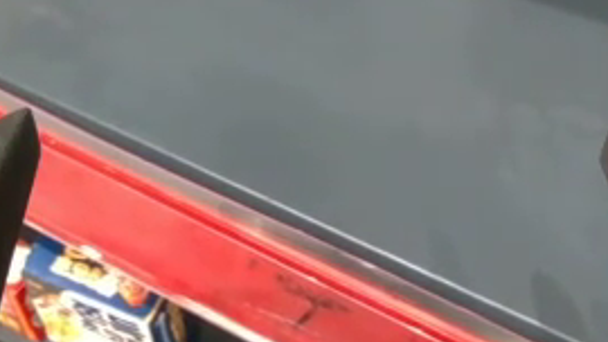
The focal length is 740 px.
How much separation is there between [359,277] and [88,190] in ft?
0.315

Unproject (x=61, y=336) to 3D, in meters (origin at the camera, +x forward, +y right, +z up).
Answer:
(0.543, -0.177, -0.122)

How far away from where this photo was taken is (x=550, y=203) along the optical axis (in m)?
0.246

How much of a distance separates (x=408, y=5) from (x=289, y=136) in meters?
0.083

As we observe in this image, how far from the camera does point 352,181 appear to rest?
0.243 m

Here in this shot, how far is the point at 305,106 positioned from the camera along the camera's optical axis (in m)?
0.257

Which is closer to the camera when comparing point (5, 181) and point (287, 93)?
point (5, 181)

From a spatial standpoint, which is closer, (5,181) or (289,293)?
(5,181)

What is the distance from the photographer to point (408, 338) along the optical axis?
22.2 centimetres

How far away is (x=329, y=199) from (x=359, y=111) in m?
0.039

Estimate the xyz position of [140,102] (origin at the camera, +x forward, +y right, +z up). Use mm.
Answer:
(251, -55, 23)

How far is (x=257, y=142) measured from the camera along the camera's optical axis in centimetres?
24.7

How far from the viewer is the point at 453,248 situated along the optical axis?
0.232 metres

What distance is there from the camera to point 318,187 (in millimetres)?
240

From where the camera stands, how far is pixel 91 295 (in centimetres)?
47.7

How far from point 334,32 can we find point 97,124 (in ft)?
0.311

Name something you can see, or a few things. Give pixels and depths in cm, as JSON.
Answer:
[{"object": "grey shelf board", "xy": [300, 48], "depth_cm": 27.4}]

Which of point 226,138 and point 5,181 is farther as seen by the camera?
point 226,138
